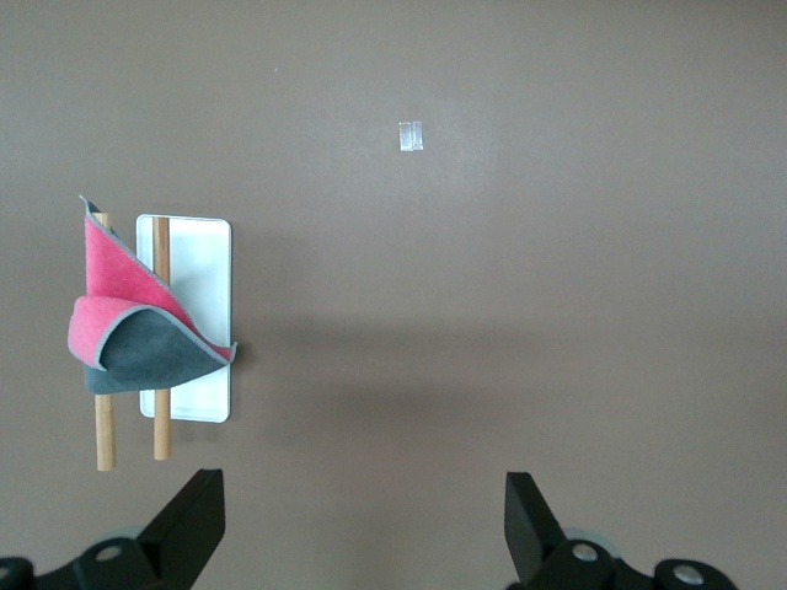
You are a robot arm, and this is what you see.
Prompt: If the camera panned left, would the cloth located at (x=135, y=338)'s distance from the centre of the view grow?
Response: no

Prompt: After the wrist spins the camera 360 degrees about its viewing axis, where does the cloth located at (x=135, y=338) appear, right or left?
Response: left

